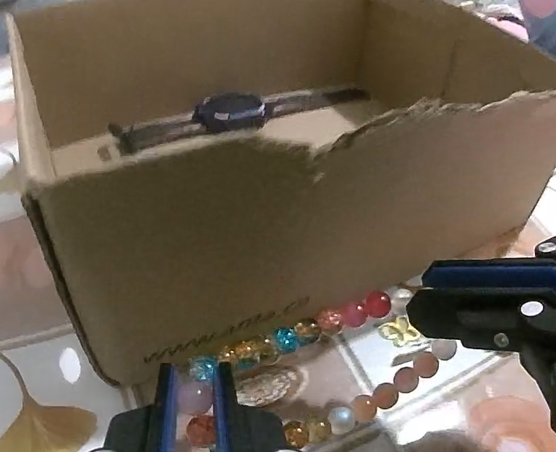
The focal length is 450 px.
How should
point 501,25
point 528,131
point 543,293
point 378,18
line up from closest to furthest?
point 543,293
point 528,131
point 378,18
point 501,25

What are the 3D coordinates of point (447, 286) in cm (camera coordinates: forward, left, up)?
(13.8, -5.6, -1.8)

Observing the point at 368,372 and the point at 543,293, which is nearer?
the point at 543,293

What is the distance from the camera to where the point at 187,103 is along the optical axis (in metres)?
0.355

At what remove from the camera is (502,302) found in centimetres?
12.1

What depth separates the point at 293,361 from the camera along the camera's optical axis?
0.635 ft

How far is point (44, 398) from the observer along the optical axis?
16.4 cm

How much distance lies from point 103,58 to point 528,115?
10.95 inches

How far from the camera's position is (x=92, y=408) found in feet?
0.540

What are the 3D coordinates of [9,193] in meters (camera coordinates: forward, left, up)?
(0.262, 0.180, 0.026)

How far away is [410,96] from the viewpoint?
0.354 m

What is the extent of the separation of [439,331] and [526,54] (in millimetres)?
217

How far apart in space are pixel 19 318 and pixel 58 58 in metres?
0.190

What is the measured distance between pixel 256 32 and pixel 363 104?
11.0cm

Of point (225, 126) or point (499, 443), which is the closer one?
point (499, 443)

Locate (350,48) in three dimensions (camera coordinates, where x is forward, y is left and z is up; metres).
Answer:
(0.391, -0.072, 0.166)

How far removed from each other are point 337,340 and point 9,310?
16.6 cm

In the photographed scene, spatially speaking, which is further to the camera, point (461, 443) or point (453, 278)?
point (461, 443)

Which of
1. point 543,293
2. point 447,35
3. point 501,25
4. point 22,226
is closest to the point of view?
point 543,293

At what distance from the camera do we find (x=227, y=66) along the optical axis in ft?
1.169

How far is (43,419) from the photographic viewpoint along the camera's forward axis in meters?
0.156

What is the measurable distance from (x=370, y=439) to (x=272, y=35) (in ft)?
1.042

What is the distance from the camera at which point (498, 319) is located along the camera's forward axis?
119 mm
